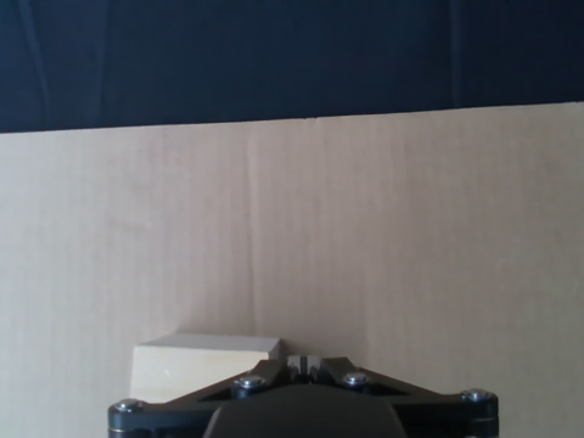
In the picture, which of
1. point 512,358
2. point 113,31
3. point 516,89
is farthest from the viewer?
point 113,31

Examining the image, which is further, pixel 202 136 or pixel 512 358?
pixel 202 136

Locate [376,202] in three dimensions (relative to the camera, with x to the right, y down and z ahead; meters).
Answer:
(0.046, -0.009, 0.296)

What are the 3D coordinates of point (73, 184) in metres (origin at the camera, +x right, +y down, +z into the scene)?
(-0.120, -0.019, 0.309)

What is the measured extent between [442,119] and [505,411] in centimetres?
15.6

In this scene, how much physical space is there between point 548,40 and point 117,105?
9.66 inches

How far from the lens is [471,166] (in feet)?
0.97

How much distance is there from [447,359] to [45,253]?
221 millimetres

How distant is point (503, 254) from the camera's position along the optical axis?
28.8 centimetres

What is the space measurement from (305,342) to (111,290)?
0.353ft

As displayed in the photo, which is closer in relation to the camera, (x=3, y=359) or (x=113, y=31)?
(x=3, y=359)

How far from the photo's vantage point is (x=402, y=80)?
307mm

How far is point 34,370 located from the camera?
29.6 centimetres

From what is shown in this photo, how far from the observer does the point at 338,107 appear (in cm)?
30.7

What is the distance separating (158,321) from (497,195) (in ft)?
0.63

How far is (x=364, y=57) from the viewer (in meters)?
0.31

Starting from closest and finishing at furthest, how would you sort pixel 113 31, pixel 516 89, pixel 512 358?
pixel 512 358
pixel 516 89
pixel 113 31

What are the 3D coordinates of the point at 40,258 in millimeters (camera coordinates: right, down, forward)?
(-135, 21, 304)

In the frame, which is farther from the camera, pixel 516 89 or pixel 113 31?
pixel 113 31

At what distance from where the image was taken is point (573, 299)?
28.2 cm

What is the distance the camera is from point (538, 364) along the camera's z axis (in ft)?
0.92

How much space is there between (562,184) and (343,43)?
0.14 meters

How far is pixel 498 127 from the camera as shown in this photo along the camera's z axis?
0.30 metres
